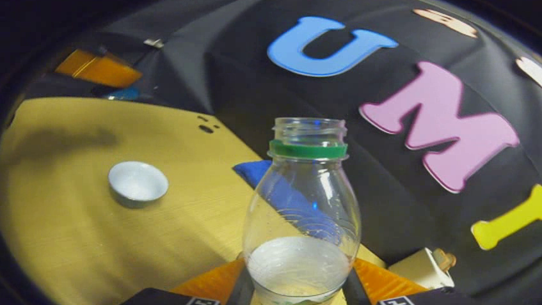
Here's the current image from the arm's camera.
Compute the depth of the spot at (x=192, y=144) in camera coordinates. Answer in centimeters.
46.2
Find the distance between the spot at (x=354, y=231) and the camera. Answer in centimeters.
8.4
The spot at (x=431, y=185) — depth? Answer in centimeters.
36.3
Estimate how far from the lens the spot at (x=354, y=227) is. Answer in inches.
3.3
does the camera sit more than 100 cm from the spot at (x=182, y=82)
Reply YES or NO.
NO
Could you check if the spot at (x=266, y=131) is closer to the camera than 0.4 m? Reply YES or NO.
NO
